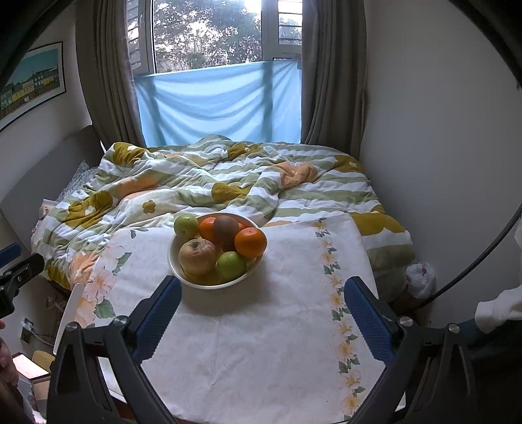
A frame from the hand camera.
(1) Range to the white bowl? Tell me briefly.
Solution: Maybe 0.348m.
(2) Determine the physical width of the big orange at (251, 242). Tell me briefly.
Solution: I'd put it at 0.058m.
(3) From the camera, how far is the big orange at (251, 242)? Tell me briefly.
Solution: 0.351m.
